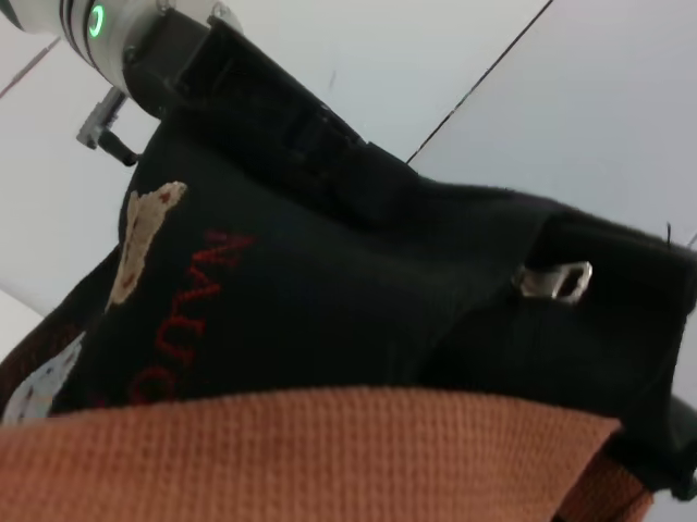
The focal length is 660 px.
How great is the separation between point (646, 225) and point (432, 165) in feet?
0.96

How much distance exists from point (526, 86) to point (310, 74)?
0.27 m

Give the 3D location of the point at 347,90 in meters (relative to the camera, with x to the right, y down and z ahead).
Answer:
(-0.010, -0.208, 0.799)

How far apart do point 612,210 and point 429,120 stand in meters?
0.30

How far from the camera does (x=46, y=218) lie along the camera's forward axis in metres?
0.68

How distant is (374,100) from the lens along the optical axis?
0.82 m

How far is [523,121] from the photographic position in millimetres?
787

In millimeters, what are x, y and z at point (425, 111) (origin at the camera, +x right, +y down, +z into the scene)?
(90, -197, 858)

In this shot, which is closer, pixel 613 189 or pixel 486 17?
pixel 613 189

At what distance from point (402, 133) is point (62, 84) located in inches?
15.82

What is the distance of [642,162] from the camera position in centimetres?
65.7

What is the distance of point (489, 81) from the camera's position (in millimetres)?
868

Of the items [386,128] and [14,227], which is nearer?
[14,227]

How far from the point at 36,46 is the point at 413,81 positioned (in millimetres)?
428

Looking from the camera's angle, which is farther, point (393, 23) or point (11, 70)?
point (393, 23)

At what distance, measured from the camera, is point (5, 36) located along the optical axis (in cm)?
61.3

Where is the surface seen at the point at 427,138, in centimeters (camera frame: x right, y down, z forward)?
(9.5, -16.5, 87.5)

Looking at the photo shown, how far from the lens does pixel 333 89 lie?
790 millimetres

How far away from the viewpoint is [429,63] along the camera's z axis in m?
0.84

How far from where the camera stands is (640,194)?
0.64 metres

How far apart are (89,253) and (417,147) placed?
426 mm
